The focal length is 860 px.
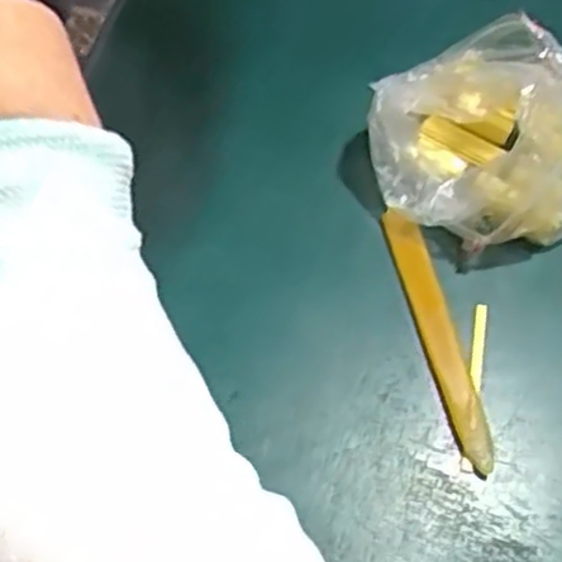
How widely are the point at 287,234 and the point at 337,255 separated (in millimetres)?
33

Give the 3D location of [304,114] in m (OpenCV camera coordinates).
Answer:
(0.015, -0.104, 0.544)

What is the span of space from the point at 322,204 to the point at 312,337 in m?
0.091

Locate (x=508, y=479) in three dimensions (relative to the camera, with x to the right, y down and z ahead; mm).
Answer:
(115, 100, 436)

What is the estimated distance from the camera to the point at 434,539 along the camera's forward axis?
42.1cm

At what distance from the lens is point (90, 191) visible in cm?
21.6

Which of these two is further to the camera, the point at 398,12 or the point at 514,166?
the point at 398,12

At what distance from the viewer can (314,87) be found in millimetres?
555

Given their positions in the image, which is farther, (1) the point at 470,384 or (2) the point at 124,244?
(1) the point at 470,384

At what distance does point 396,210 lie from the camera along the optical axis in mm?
501

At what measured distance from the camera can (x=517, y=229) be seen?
18.76 inches

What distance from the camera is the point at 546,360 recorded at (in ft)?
1.550

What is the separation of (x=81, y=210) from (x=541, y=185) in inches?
13.04

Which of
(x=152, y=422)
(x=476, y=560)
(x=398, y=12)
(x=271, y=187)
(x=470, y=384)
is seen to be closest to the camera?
(x=152, y=422)

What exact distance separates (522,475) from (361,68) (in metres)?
0.276

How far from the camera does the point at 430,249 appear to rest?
1.636 feet

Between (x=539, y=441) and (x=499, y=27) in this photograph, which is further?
(x=499, y=27)

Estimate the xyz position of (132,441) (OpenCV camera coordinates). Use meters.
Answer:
(-0.037, 0.040, 0.212)

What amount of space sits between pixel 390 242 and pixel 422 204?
3.0cm

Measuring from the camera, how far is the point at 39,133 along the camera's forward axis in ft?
0.673

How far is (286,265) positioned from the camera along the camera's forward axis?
0.503 meters

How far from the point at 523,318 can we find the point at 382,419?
0.105 m

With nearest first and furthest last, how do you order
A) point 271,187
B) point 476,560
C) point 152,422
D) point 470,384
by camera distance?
point 152,422 < point 476,560 < point 470,384 < point 271,187
